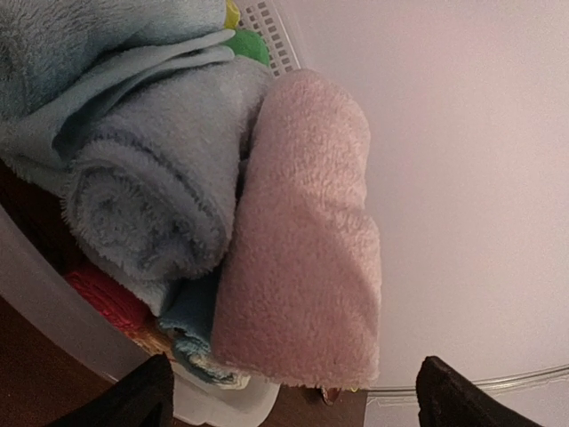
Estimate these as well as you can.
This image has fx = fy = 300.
> distance camera the surface at [290, 330]
[A] 58 millimeters [B] 91 millimeters
[B] 91 millimeters
> what is distance between the surface at [212, 116] and the surface at [90, 133]
[A] 102 millimeters [B] 55 millimeters [C] 16 millimeters [D] 30 millimeters
[B] 55 millimeters
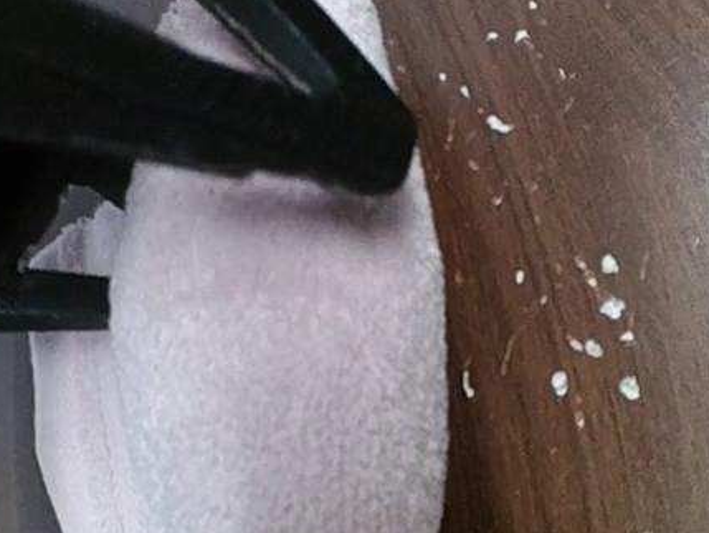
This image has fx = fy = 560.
> distance camera the surface at [610, 442]
[A] 88 millimeters [B] 51 millimeters [C] 152 millimeters
[A] 88 millimeters
> what is distance between the surface at [270, 313] and the surface at [508, 60]
[A] 88 millimeters [B] 177 millimeters [C] 22 millimeters [D] 44 millimeters
[A] 88 millimeters
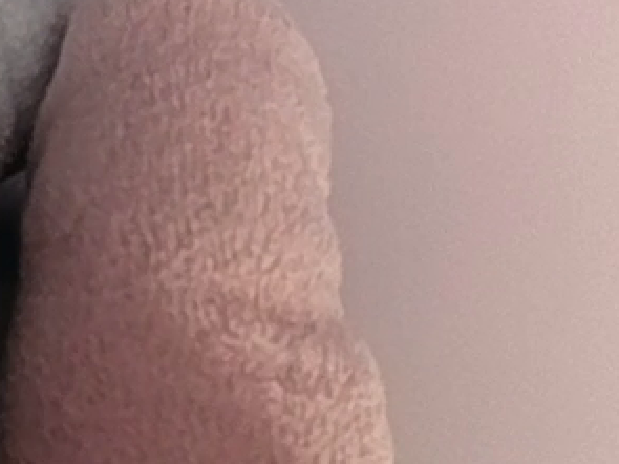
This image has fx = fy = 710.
> distance camera the surface at [548, 3]
[A] 188 millimeters [B] 347 millimeters [C] 639 millimeters [D] 102 millimeters
[B] 347 millimeters
> what is distance between the surface at [28, 106] and the surface at [584, 171]
[A] 212 millimeters [B] 353 millimeters [C] 589 millimeters
[B] 353 millimeters
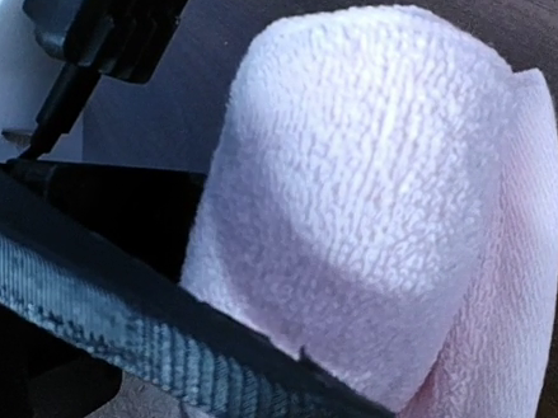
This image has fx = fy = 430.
> distance camera the surface at [43, 113]
[A] 110 millimeters [B] 71 millimeters
[A] 110 millimeters
> what is distance between the surface at [43, 113] and the surface at [42, 259]
[A] 86 millimeters [B] 189 millimeters
[A] 86 millimeters
